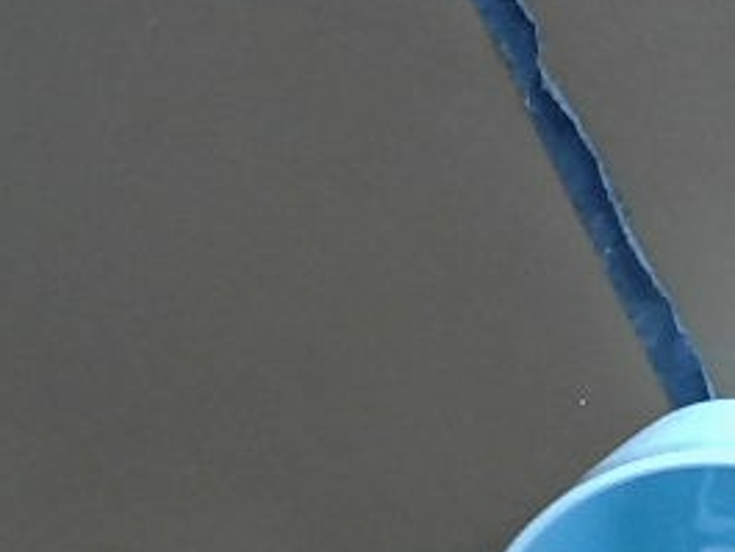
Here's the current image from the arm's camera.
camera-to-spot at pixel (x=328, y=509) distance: 28.0 cm
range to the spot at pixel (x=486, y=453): 26.8 cm
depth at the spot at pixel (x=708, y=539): 24.6 cm
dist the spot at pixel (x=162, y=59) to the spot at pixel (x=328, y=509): 10.2 cm
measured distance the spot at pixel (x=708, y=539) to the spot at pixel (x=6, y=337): 15.9 cm
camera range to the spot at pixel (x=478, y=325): 26.5 cm
